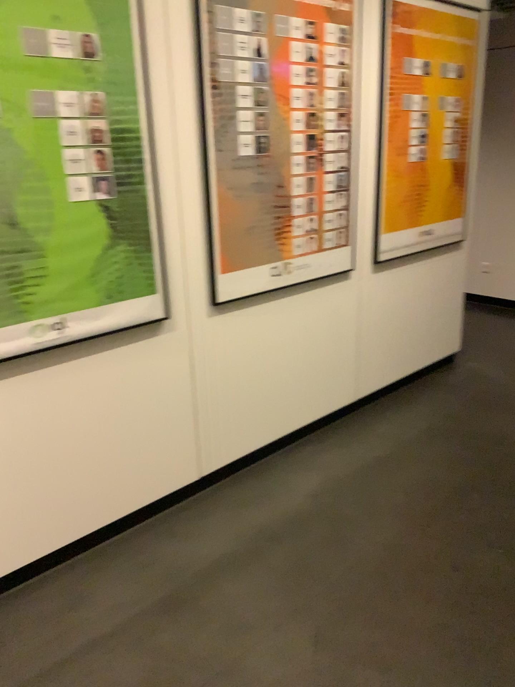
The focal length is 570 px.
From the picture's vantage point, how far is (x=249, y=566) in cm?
210

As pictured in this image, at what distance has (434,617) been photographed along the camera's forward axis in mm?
1842

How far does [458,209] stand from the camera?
3561 mm

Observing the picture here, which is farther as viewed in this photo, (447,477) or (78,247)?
(447,477)

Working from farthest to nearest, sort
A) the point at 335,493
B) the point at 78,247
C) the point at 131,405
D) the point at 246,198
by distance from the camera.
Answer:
the point at 335,493 > the point at 246,198 > the point at 131,405 > the point at 78,247

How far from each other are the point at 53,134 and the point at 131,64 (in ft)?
1.22

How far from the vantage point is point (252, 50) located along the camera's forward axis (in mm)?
2217

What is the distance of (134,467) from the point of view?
2.28 m

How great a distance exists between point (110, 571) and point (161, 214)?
4.31 ft

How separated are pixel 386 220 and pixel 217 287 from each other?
119 cm

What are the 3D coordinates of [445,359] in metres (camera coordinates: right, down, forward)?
(1.30, 0.16, 3.95)

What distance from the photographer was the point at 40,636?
71.5 inches

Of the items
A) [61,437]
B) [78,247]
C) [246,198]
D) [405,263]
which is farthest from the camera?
[405,263]

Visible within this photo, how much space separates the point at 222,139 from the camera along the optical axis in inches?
87.4

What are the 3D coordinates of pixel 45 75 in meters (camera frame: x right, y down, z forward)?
(-0.63, -0.78, 1.71)

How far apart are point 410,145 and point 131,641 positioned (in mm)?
2657

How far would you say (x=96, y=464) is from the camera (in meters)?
2.15

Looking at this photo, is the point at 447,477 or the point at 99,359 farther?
the point at 447,477

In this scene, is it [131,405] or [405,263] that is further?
[405,263]

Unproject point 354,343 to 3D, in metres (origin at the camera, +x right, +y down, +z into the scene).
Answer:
(0.54, 0.04, 3.15)

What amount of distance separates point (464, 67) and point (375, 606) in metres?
2.93

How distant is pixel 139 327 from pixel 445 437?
1720 millimetres

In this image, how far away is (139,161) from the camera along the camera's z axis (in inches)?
78.3
